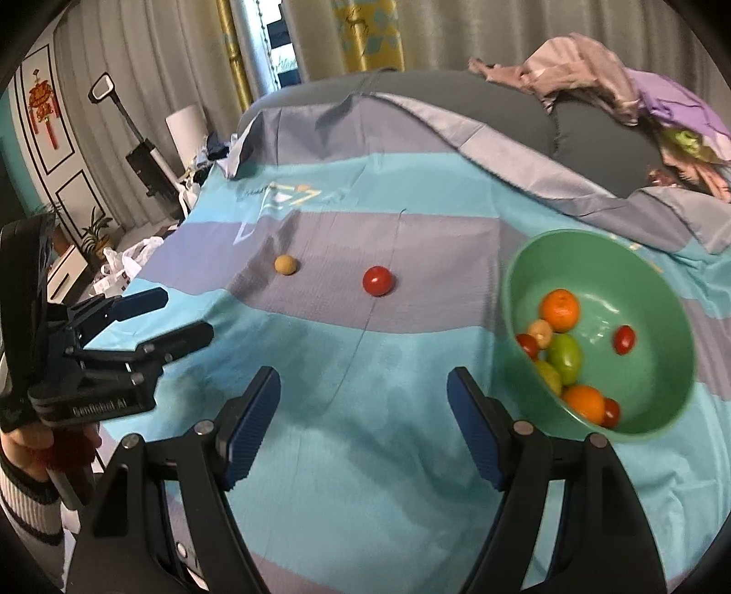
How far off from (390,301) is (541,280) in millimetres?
158

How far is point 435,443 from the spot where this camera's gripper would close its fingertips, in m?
0.085

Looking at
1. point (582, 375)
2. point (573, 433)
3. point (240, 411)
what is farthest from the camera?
point (582, 375)

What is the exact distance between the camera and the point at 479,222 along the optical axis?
309mm

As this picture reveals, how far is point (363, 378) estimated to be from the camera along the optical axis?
0.779ft

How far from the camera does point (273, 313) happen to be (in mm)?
306

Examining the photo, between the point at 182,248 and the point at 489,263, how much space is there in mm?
508

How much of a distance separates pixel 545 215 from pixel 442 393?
1.069ft

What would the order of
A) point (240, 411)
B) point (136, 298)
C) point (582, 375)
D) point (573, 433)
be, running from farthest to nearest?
point (582, 375) → point (136, 298) → point (573, 433) → point (240, 411)

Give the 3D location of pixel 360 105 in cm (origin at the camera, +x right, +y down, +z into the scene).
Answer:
(-1.3, -39.2, 46.9)

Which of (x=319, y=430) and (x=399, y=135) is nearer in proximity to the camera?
(x=319, y=430)

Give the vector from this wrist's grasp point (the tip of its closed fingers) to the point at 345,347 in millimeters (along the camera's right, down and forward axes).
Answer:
(-22, 9, 134)

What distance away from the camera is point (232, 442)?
0.066m

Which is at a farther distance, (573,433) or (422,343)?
(422,343)

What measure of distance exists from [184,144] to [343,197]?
987mm

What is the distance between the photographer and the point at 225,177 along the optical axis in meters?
0.578

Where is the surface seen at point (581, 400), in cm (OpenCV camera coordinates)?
(15.6, 7.4, 14.9)

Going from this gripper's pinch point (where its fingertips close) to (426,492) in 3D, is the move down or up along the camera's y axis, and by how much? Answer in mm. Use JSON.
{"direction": "down", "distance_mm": 80}

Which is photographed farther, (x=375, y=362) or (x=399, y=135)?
(x=399, y=135)

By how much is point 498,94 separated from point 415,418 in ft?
1.873

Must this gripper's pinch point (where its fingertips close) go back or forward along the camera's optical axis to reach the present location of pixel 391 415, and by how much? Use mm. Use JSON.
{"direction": "forward", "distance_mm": 76}

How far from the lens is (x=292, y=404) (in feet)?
0.729

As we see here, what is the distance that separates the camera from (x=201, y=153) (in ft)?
2.041

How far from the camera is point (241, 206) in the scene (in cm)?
49.0

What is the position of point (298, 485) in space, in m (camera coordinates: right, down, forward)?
(-0.050, 0.135, 0.168)

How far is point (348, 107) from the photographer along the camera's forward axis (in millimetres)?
475

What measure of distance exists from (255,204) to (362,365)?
39.9cm
